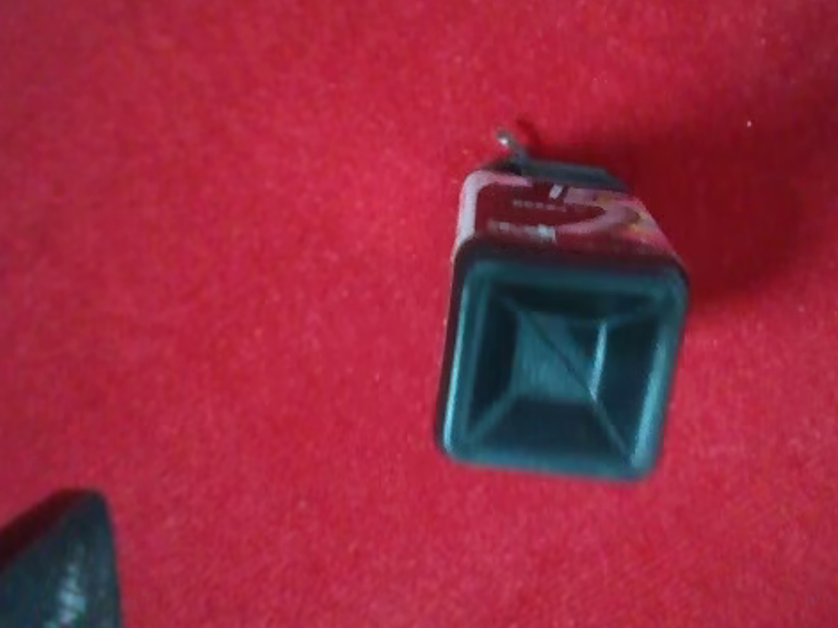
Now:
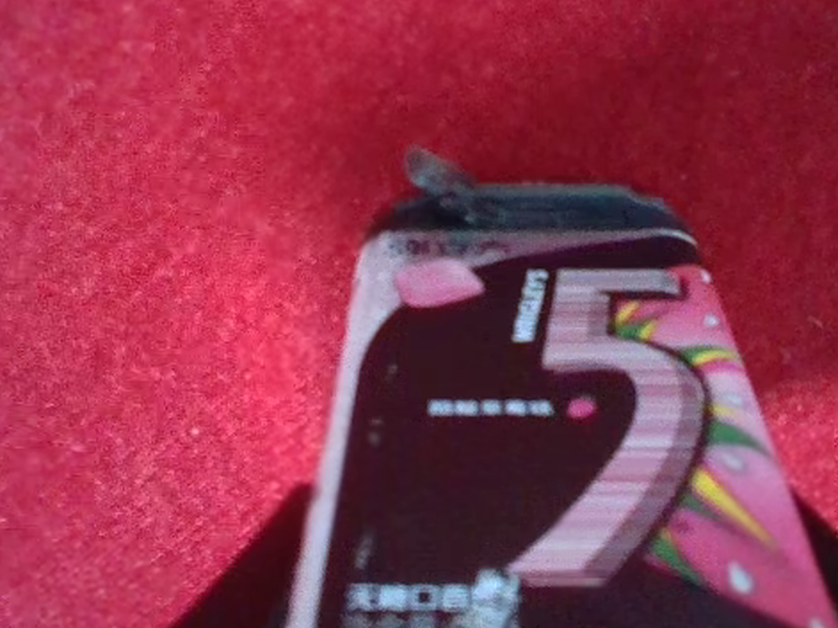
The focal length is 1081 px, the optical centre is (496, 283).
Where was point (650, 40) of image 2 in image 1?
[612, 90]
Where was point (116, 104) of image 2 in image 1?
[344, 96]
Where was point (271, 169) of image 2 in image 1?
[413, 139]
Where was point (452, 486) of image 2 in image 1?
[496, 208]
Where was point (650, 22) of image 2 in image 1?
[612, 81]
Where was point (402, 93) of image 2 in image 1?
[485, 105]
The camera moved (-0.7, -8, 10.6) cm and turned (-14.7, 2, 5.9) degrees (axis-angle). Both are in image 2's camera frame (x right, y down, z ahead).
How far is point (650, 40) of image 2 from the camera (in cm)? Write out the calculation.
Match in image 1: (612, 90)
Lens distortion: small
Corrected for the turn = (612, 90) rotated by (14.7, -2, -5.9) degrees = (545, -226)
Disparity in y = -226 - 40 = -266 px
Pixels from centre = -226 - 283 = -509 px
Depth = (focal length * move down - pixels from centre * move ahead) / disparity = (1081 * (-8) - (-509) * 10.6) / (-266) = (-8648 - (-5395.4)) / (-266) = -3252.6 / (-266) = 12.2 cm
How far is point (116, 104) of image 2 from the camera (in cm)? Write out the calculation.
Match in image 1: (344, 96)
Lens distortion: small
Corrected for the turn = (344, 96) rotated by (14.7, -2, -5.9) degrees = (256, -191)
Disparity in y = -191 - 104 = -295 px
Pixels from centre = -191 - 283 = -474 px
Depth = (focal length * move down - pixels from centre * move ahead) / disparity = (1081 * (-8) - (-474) * 10.6) / (-295) = (-8648 - (-5024.4)) / (-295) = -3623.6 / (-295) = 12.3 cm
